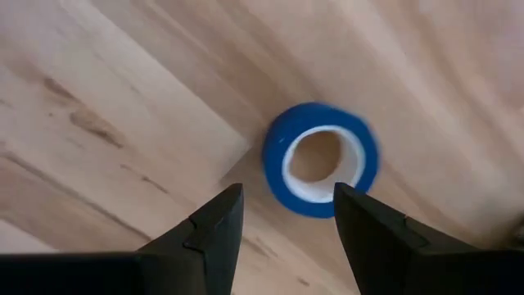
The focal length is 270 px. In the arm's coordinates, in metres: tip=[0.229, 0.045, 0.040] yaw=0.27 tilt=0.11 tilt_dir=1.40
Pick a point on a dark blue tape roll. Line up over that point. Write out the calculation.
Dark blue tape roll: pixel (320, 160)
Going straight down, the gripper lands at: (283, 169)
Error right in the image ≈ 0.026 m
Error up in the image ≈ -0.004 m
Image right, in the arm's axes = (cos(yaw), sin(yaw)) = (cos(0.27), sin(0.27)) = (0.964, 0.267)
Image up, in the arm's axes = (-sin(yaw), cos(yaw)) = (-0.267, 0.964)
Move = error right × image right + error up × image up = 0.026 × (0.964, 0.267) + (-0.004) × (-0.267, 0.964) = (0.026, 0.003) m
New position = tip + move = (0.229, 0.045) + (0.026, 0.003) = (0.255, 0.048) m
Length of the move = √(0.026² + 0.003²) = 0.026 m
Lined up to begin with (within 0.02 m)? 0.026 ≥ 0.02, so no
